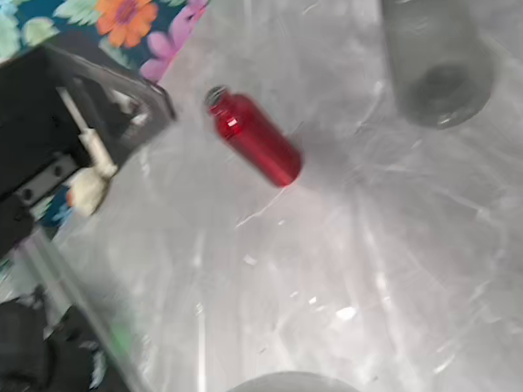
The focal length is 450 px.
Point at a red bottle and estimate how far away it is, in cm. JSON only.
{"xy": [242, 124], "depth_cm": 41.8}
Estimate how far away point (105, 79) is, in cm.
20.7
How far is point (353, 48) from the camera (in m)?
0.516
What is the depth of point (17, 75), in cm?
21.4
